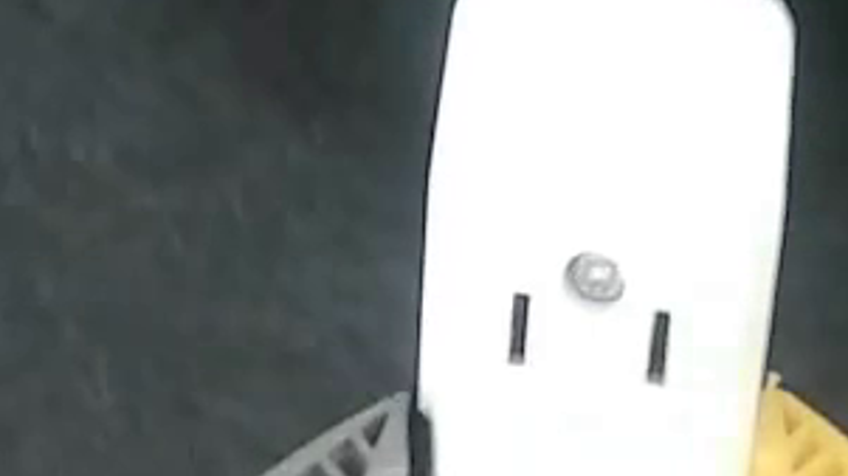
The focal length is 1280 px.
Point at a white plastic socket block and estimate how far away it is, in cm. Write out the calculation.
Pixel: (609, 145)
Opposite edges: (430, 198), (779, 240)
Size in pixels = sqrt((779 - 430)^2 + (240 - 198)^2) = 352 px
True size: about 3.0 cm
Depth = focal length * true size / size in pixels = 1280 * 3.0 / 352 = 10.9 cm
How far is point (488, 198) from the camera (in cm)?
11.0
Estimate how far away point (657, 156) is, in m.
0.11
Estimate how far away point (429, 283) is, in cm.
11.2
